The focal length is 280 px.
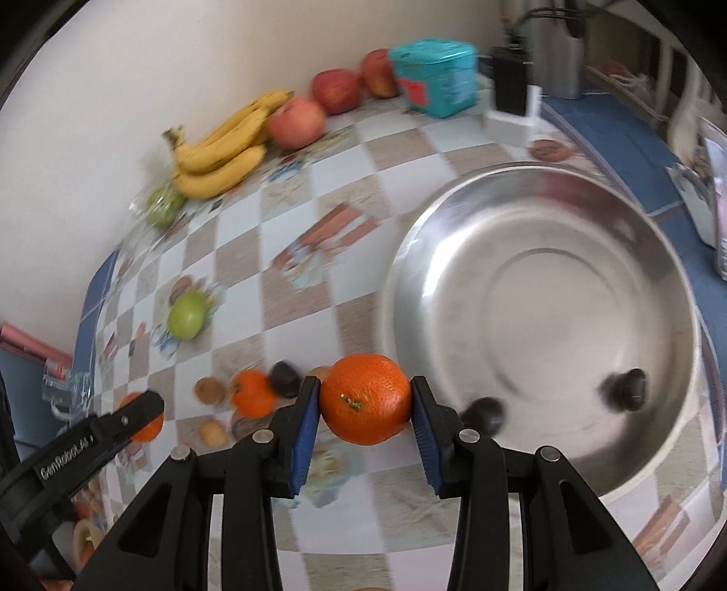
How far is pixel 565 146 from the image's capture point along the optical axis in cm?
19.0

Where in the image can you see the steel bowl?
(591, 191)

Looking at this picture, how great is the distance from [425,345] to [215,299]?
215 millimetres

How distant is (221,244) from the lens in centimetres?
28.7

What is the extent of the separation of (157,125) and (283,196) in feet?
1.129

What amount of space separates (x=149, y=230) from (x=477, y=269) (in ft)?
1.870

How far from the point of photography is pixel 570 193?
0.156m

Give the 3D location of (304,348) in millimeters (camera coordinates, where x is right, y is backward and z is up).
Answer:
(-43, -206, -27)

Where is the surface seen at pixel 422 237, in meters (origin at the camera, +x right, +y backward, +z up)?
(0.040, -0.175, 0.050)

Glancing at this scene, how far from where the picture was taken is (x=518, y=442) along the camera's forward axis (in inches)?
5.30

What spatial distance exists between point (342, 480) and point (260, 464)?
0.399ft

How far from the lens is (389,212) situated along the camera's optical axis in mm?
223

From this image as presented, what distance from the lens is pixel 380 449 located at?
0.162 metres

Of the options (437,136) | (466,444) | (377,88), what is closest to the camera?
(466,444)

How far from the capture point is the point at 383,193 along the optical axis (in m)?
0.233

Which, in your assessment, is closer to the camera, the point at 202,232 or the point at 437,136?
the point at 437,136

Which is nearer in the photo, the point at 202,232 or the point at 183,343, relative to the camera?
the point at 183,343

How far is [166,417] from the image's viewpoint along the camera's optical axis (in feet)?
0.765
